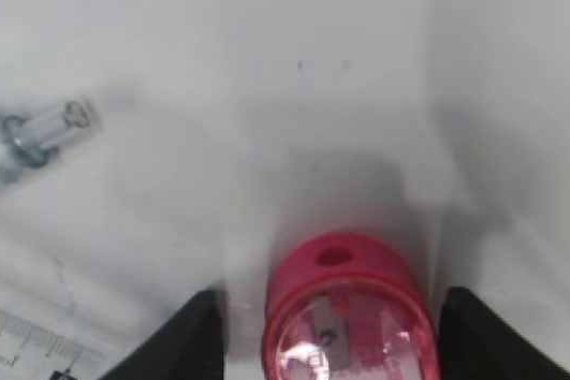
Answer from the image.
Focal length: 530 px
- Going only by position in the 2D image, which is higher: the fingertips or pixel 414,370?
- the fingertips
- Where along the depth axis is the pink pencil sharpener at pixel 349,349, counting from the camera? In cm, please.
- 10.0 cm
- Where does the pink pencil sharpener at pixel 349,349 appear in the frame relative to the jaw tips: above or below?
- below
